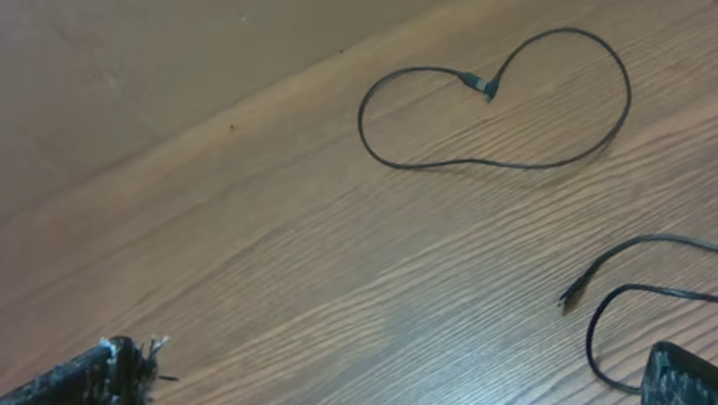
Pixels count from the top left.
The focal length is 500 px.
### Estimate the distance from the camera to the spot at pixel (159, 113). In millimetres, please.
733

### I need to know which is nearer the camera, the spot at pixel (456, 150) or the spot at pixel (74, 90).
spot at pixel (456, 150)

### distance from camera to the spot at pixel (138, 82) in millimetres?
693

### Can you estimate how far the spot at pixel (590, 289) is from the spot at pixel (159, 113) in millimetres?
609

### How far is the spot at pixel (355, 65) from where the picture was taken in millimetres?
718

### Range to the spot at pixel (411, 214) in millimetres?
543

